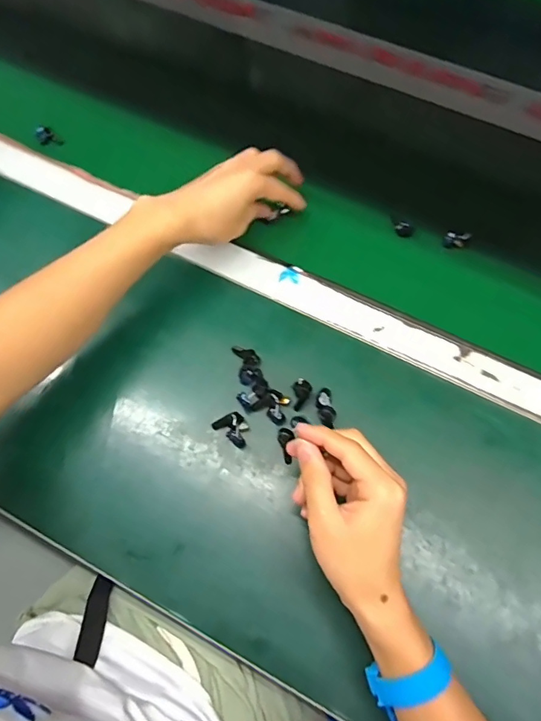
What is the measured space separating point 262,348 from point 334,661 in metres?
0.279

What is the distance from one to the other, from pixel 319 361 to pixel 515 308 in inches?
18.15

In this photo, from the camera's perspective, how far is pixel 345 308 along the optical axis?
18.99 inches

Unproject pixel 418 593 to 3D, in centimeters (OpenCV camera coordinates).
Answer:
(12.3, 19.3, 37.7)

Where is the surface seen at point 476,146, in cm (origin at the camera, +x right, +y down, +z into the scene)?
(32.8, -34.0, 74.7)

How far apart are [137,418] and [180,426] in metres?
0.041

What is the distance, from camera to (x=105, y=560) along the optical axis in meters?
0.402

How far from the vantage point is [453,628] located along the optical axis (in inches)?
14.40

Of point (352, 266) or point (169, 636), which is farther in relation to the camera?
point (352, 266)

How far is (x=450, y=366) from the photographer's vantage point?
0.451 meters

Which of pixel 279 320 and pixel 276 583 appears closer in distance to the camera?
pixel 276 583

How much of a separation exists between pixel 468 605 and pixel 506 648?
41 millimetres

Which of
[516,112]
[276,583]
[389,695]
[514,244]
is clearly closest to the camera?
[389,695]

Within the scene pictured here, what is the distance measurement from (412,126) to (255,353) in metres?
0.544

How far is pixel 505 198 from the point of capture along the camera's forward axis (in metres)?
0.749

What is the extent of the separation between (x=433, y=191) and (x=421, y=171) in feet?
0.127

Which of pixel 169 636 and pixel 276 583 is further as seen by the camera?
pixel 169 636

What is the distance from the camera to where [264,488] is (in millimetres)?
417

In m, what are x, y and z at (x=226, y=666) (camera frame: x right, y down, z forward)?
(-0.048, 0.340, 0.510)

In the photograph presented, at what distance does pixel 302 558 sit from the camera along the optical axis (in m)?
0.390

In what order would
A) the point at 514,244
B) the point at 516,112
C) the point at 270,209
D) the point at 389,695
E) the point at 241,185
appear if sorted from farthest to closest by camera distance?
1. the point at 514,244
2. the point at 516,112
3. the point at 270,209
4. the point at 241,185
5. the point at 389,695

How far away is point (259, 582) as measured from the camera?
388mm

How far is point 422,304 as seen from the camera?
2.703 ft
